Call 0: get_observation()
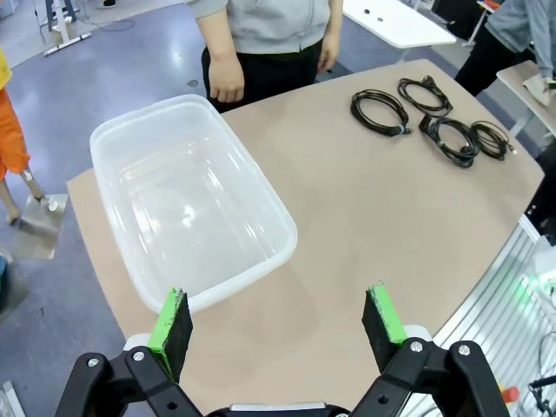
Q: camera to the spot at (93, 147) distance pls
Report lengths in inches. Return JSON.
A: {"value_in": 16.6}
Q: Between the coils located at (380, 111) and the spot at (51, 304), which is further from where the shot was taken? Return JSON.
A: {"value": "spot at (51, 304)"}
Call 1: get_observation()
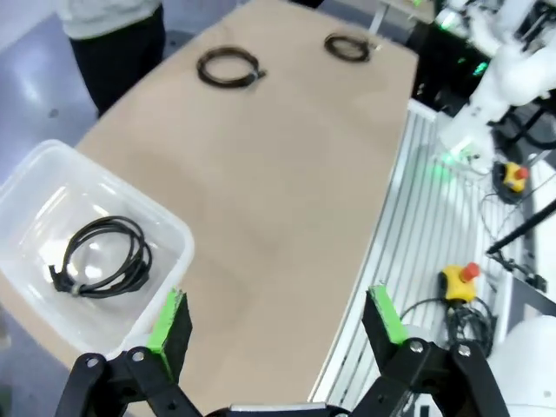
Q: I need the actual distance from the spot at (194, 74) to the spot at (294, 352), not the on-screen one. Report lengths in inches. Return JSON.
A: {"value_in": 24.8}
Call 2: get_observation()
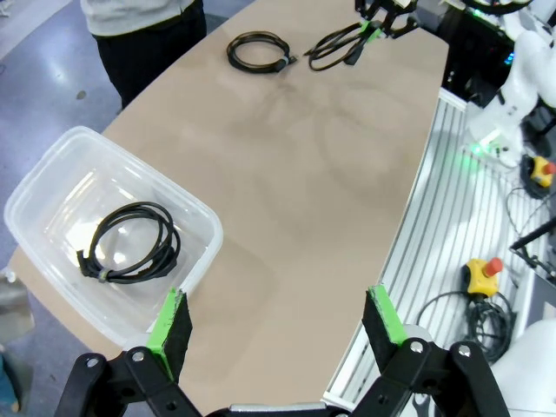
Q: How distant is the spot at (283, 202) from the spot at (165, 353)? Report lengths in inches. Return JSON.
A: {"value_in": 17.6}
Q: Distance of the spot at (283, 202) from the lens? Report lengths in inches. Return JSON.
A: {"value_in": 21.2}
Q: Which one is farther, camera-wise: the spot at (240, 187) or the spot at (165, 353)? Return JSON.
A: {"value": "spot at (240, 187)"}
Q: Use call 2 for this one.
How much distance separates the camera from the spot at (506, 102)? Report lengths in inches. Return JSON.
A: {"value_in": 26.9}
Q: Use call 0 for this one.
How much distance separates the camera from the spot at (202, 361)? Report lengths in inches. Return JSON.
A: {"value_in": 15.8}
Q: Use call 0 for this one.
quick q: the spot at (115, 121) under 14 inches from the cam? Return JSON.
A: {"value": false}
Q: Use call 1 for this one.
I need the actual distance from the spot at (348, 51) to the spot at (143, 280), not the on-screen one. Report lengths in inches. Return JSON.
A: {"value_in": 32.1}
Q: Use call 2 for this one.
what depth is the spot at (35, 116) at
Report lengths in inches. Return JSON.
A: {"value_in": 64.4}
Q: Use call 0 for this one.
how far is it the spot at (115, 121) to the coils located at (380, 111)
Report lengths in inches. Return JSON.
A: {"value_in": 23.9}
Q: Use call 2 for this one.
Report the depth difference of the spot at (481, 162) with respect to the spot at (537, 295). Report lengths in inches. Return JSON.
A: {"value_in": 9.1}
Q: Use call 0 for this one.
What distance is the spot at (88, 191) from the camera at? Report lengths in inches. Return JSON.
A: {"value_in": 20.1}
